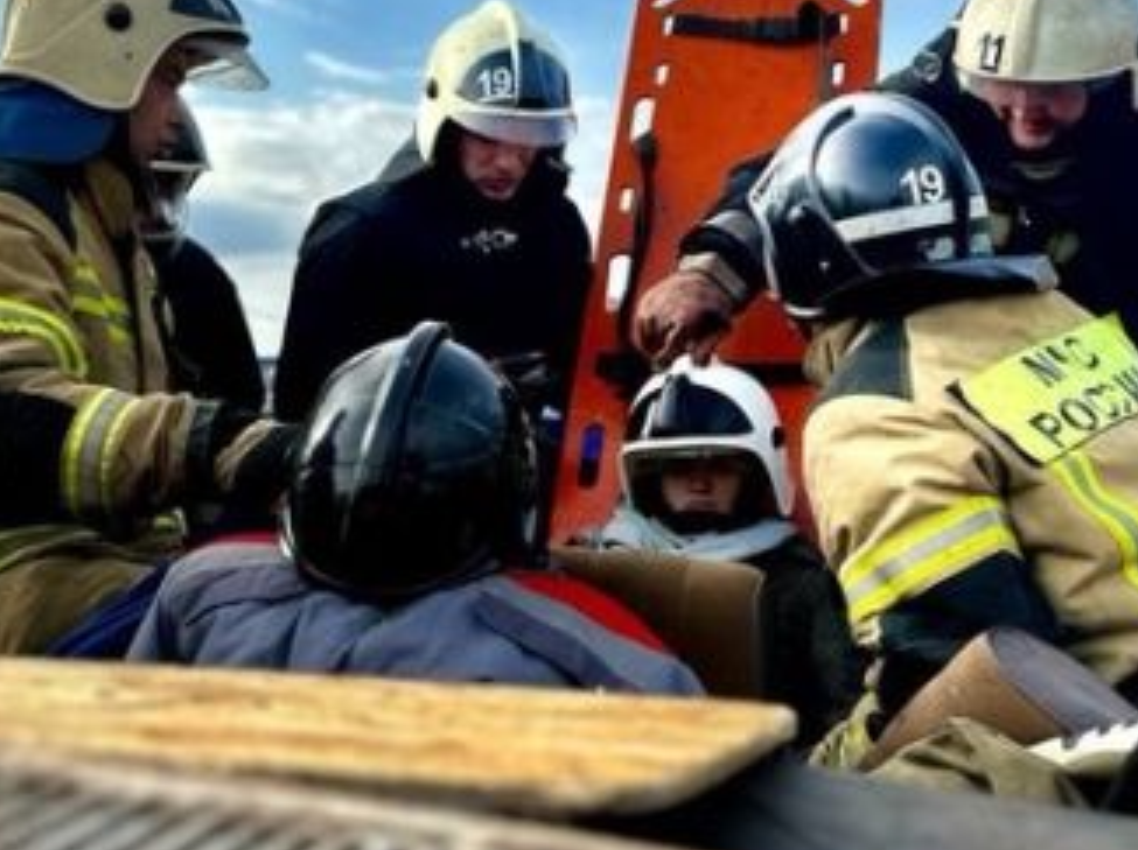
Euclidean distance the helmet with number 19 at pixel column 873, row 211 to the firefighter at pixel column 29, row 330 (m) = 1.00
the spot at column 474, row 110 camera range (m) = 4.30
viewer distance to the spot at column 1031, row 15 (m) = 4.05
